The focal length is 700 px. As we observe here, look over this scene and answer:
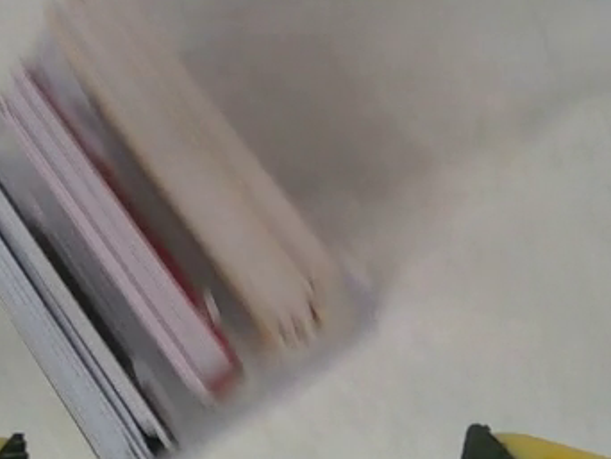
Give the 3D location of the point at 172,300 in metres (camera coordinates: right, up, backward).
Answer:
(-0.029, -0.015, -0.151)

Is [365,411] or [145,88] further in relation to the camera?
[365,411]

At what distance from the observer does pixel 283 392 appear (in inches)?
8.74

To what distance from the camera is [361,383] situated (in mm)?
213

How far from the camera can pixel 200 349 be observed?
14.9cm

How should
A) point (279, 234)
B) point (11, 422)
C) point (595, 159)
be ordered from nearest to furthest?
1. point (279, 234)
2. point (595, 159)
3. point (11, 422)

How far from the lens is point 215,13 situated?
21.1 centimetres

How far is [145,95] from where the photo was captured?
135 millimetres

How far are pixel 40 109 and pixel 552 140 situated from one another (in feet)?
0.418

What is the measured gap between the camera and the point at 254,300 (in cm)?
13.2

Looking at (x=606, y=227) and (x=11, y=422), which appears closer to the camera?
(x=606, y=227)

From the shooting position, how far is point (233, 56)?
21.1 cm

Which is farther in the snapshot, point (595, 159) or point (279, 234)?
point (595, 159)

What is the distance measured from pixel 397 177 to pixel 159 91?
0.086 metres

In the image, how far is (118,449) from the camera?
17.5 cm

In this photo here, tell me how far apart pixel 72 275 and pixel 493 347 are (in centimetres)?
11.5

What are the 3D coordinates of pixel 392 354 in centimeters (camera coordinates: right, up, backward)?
(2.5, -3.6, -20.8)

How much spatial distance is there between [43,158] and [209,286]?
49 millimetres

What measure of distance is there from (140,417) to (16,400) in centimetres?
11.5

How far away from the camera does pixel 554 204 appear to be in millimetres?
188

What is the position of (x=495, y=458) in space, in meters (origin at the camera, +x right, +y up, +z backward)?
(0.022, -0.027, -0.086)

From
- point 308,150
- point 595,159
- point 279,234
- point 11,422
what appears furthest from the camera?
point 11,422

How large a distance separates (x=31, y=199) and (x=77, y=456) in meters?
0.122
